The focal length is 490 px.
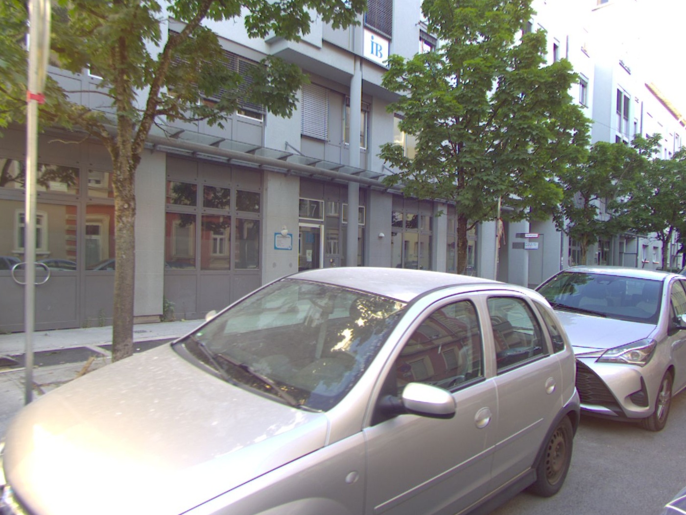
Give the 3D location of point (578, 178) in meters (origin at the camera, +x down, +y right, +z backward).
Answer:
(-2.53, 7.79, -17.23)

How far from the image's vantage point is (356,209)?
1323 centimetres

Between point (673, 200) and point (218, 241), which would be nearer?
point (218, 241)

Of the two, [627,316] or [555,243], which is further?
[555,243]

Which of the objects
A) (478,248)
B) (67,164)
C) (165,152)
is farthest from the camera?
(478,248)

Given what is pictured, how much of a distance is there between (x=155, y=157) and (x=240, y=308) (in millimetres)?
7778

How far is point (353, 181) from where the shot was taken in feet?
43.5

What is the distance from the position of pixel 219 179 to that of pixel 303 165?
6.44ft

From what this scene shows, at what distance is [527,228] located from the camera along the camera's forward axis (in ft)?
80.2

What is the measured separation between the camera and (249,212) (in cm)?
1162

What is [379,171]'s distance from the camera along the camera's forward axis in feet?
49.8

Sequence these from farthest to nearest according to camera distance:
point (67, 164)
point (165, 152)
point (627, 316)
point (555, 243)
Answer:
point (555, 243)
point (165, 152)
point (67, 164)
point (627, 316)

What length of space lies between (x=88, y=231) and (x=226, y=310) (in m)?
20.1

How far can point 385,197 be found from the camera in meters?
15.3

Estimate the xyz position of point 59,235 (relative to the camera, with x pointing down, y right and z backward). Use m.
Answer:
(-0.39, -5.20, -8.41)

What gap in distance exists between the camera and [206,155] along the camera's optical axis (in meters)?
10.3

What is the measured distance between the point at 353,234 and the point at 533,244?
46.1 feet

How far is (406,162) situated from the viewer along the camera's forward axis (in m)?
11.2

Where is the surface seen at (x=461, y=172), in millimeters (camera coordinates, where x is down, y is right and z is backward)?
(-1591, 2285, -9822)

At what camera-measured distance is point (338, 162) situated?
14.0 m

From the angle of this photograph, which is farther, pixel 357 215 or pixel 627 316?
pixel 357 215

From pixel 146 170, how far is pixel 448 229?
11.6m

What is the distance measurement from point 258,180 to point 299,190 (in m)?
1.24
